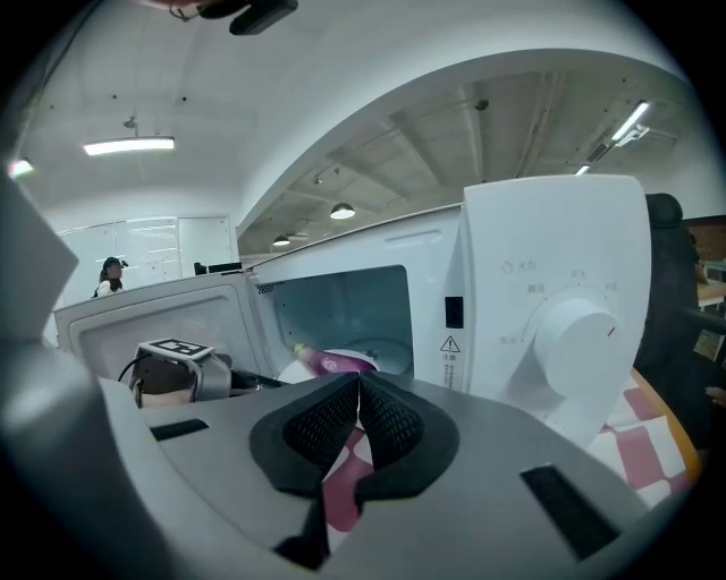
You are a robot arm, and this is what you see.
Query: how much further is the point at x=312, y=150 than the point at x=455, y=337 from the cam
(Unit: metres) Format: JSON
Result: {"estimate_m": 1.22}
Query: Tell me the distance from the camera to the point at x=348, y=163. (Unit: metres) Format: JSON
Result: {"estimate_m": 3.42}
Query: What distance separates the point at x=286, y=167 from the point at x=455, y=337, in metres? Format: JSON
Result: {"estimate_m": 2.18}
